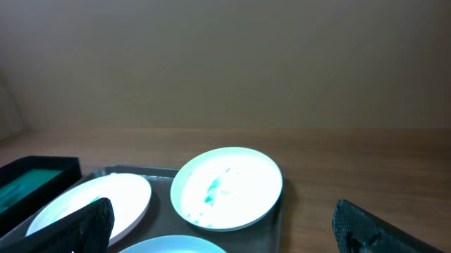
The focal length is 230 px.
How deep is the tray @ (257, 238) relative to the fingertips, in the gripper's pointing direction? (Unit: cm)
14.2 centimeters.
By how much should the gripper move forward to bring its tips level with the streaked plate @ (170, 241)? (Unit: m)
0.132 meters.
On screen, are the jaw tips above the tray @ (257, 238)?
Yes.
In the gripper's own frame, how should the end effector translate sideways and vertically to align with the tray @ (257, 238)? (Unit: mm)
45 millimeters to the right / 192 millimeters down.
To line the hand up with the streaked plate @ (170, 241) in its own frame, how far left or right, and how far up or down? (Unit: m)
0.069 meters to the left / 0.186 meters down.
